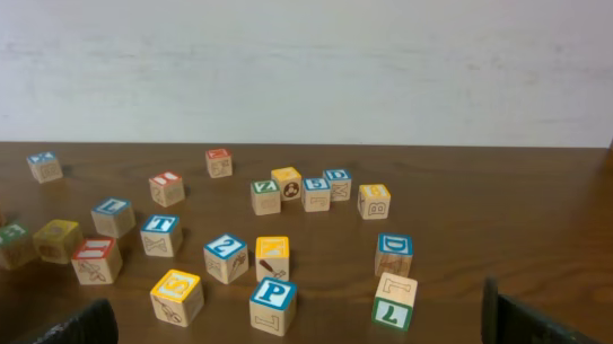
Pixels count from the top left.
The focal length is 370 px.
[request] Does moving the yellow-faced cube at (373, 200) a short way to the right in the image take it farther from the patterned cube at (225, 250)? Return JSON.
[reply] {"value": "yes"}
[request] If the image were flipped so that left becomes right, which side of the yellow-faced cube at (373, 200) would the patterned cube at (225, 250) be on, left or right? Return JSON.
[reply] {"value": "right"}
